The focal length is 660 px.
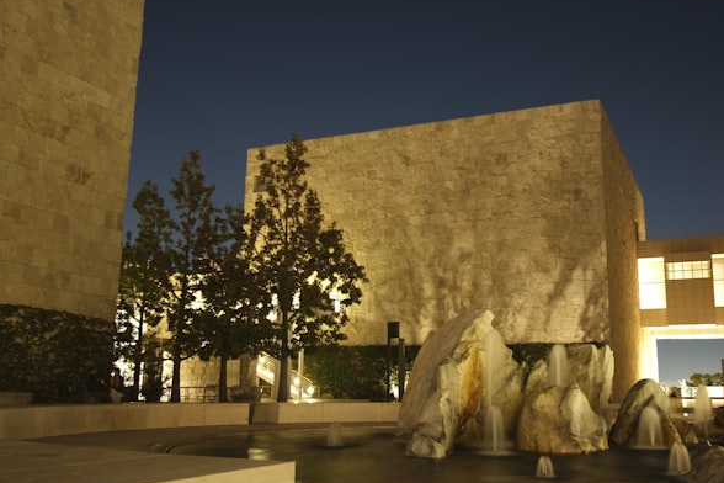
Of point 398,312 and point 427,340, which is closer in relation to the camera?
point 427,340

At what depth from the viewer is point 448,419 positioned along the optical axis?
12.2 meters

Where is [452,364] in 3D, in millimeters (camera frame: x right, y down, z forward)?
(1798, 2409, 12773)

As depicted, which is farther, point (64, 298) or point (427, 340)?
point (64, 298)

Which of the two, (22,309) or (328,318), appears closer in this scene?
(22,309)

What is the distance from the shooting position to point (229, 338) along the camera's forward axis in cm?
2287

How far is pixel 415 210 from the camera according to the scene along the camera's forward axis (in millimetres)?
30901

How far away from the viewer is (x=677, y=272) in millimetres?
35152

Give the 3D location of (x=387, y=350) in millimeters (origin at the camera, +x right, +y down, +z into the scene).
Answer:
(1187, 4874, 29297)

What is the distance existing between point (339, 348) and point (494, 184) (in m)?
10.3

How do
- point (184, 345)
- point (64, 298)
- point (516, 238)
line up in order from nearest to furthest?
point (64, 298), point (184, 345), point (516, 238)

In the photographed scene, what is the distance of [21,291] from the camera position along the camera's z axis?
1732 centimetres

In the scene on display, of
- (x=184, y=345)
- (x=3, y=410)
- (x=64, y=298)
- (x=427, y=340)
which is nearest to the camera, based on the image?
(x=3, y=410)

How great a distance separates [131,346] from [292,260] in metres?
6.21

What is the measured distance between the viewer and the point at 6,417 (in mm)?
12149

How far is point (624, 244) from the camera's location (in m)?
32.4

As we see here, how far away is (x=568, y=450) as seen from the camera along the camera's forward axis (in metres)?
11.8

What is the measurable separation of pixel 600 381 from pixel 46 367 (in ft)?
46.2

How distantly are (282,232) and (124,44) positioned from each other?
9252mm

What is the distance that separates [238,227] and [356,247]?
29.1 ft

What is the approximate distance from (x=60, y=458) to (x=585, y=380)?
13929mm

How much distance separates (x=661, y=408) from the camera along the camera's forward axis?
13.4 metres

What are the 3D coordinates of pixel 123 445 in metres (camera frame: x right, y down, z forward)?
(-4.00, 3.47, 11.49)
